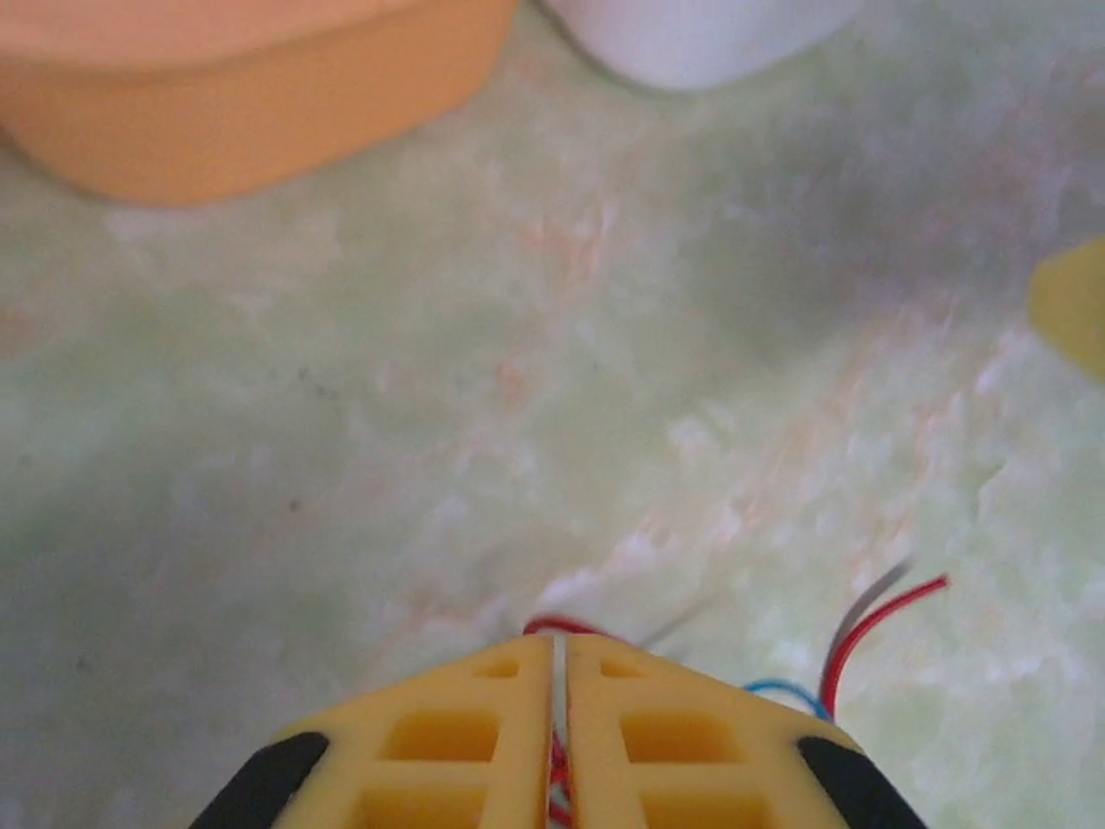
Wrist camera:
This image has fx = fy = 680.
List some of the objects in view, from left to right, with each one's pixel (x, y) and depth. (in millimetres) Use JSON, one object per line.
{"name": "orange plastic container", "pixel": [151, 102], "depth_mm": 133}
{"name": "white container", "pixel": [658, 44], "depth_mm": 217}
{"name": "blue wire", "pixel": [819, 710], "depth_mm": 184}
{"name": "red wire", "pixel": [829, 684], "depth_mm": 187}
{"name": "yellow object", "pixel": [1067, 291], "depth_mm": 136}

